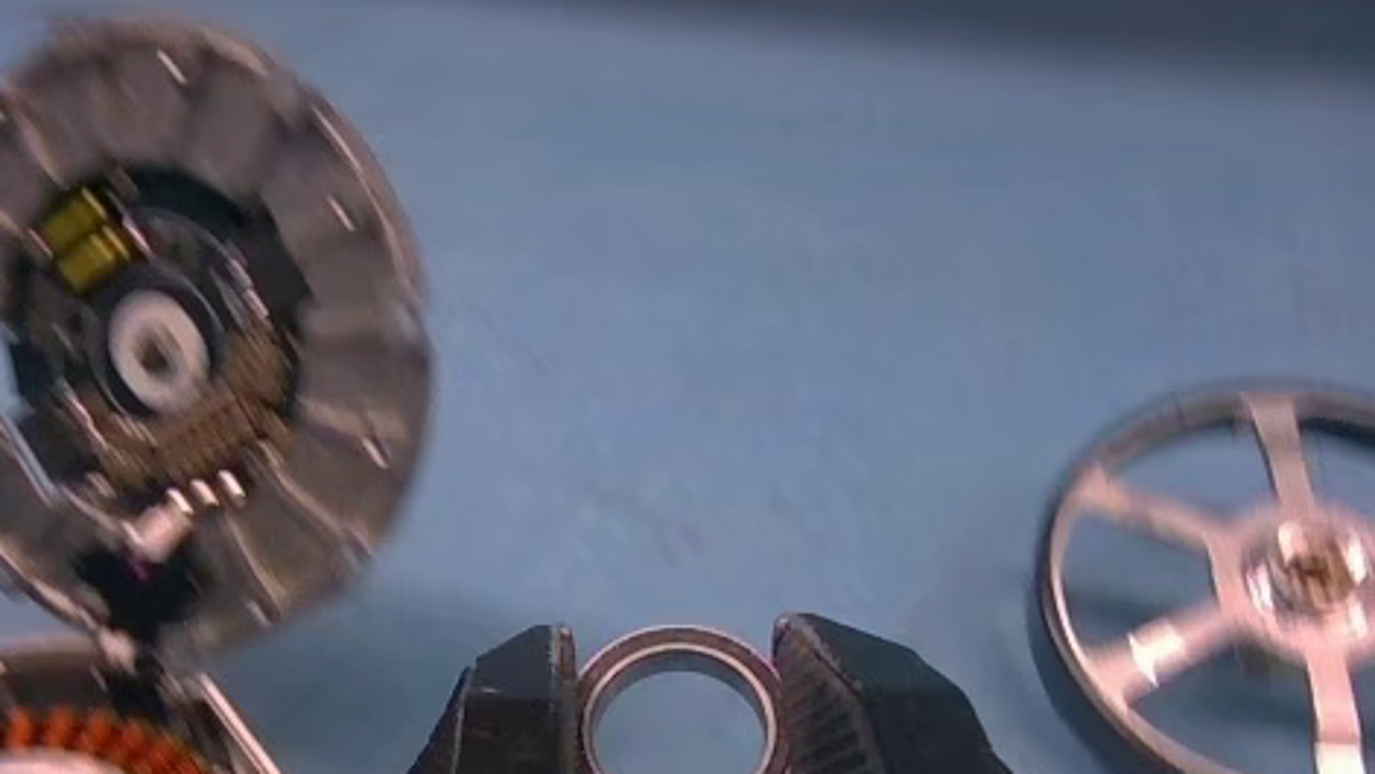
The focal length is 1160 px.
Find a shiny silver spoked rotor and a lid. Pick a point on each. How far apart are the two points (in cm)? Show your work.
Shiny silver spoked rotor: at (1309, 576), depth ~ 18.2 cm
Lid: at (162, 363), depth ~ 16.8 cm
Difference across the image ~ 18.1 cm
Depth difference = 18.2 - 16.8 = 1.4 cm
Straight-line distance = sqrt(difference across the image**2 + depth difference**2) = sqrt(18.1**2 + 1.4**2) = 18.2 cm
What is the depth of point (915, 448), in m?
0.244
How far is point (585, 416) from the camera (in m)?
0.259
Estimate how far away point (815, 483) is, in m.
0.239
